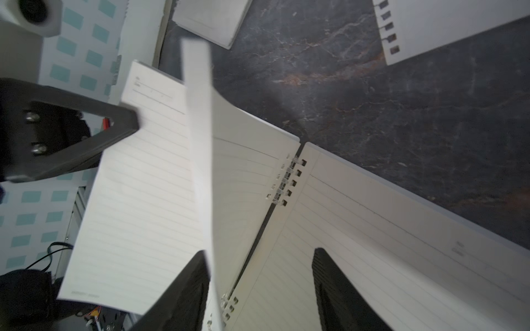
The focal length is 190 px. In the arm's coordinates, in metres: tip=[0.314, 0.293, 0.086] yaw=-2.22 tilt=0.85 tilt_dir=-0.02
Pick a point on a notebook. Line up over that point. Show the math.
Notebook: pixel (442, 279)
Spot straight below the gripper: (311, 240)
Gap right in the picture ~ 0.079 m
Gap up in the picture ~ -0.012 m
Picture right, in the arm's axes = (cos(yaw), sin(yaw)) = (cos(-2.22), sin(-2.22)) = (-0.605, -0.797)
Picture up, in the arm's axes = (-sin(yaw), cos(yaw)) = (0.797, -0.605)
Move = gap right * picture right + gap up * picture up = 0.079 * (-0.605, -0.797) + (-0.012) * (0.797, -0.605) = (-0.057, -0.056) m
Target = tip + move = (0.314, 0.293) + (-0.057, -0.056) = (0.257, 0.237) m
Length of the move = sqrt((-0.057)**2 + (-0.056)**2) = 0.080 m
Lined up to begin with (within 0.02 m)? 0.080 >= 0.02, so no
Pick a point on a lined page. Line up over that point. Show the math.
Lined page: pixel (138, 240)
Spot straight below the gripper: (311, 240)
Gap right in the picture ~ -0.146 m
Gap up in the picture ~ -0.006 m
Picture right, in the arm's axes = (cos(yaw), sin(yaw)) = (cos(-2.22), sin(-2.22)) = (-0.605, -0.797)
Picture up, in the arm's axes = (-sin(yaw), cos(yaw)) = (0.797, -0.605)
Move = gap right * picture right + gap up * picture up = -0.146 * (-0.605, -0.797) + (-0.006) * (0.797, -0.605) = (0.084, 0.120) m
Target = tip + move = (0.314, 0.293) + (0.084, 0.120) = (0.398, 0.413) m
Length of the move = sqrt(0.084**2 + 0.120**2) = 0.146 m
Lined up to begin with (within 0.02 m)? 0.146 >= 0.02, so no
